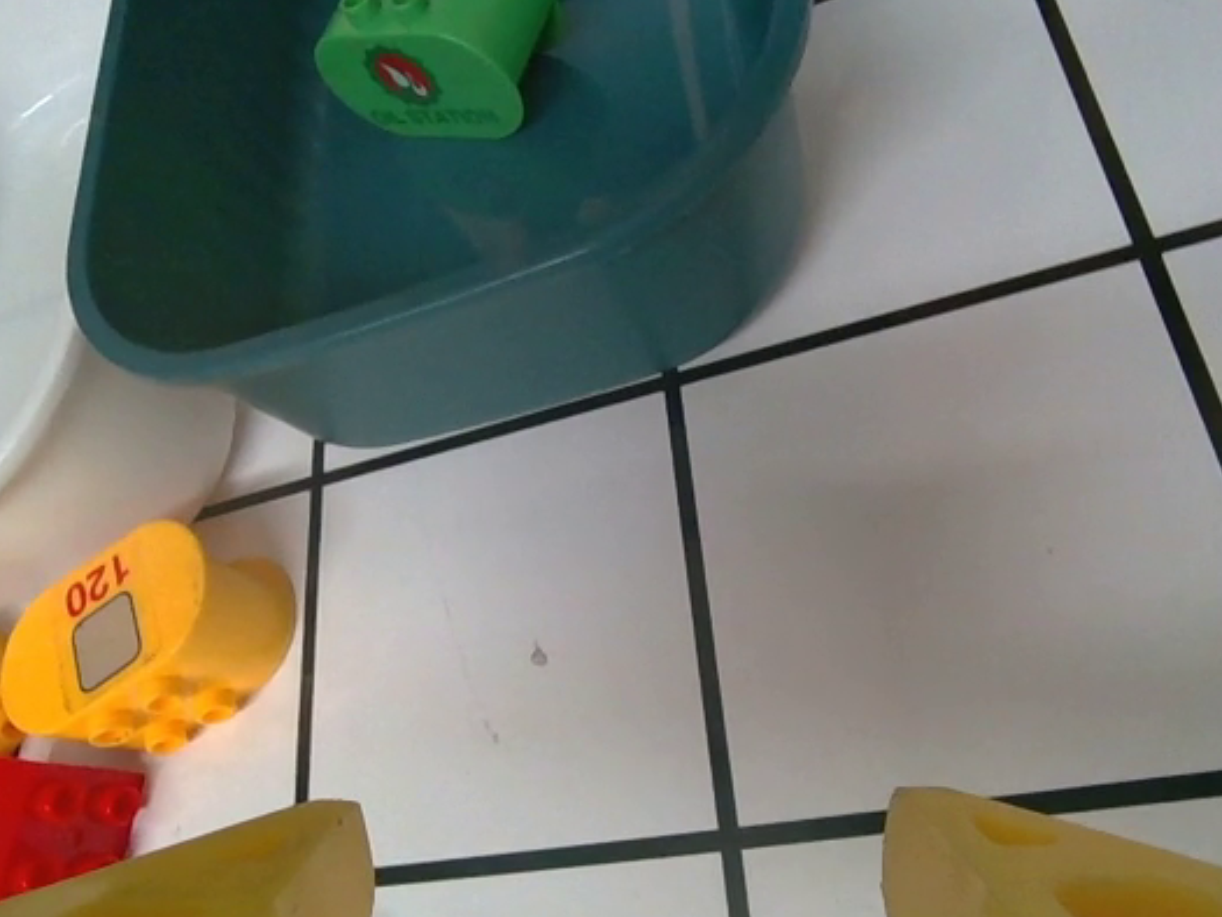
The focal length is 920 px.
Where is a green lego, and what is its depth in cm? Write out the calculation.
Position in the image: (441, 19)
Opposite edges: (340, 5), (528, 61)
Size in pixels = √((528 − 340)² + (61 − 5)²) = 196 px
Physical size ≈ 5.1 cm
Depth = focal length × physical size / size in pixels = 920 × 5.1 / 196 = 23.9 cm
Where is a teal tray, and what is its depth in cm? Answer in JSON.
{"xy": [471, 315], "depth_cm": 16.7}
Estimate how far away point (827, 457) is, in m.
0.191
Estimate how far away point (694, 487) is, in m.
0.200
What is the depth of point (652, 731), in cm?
18.5
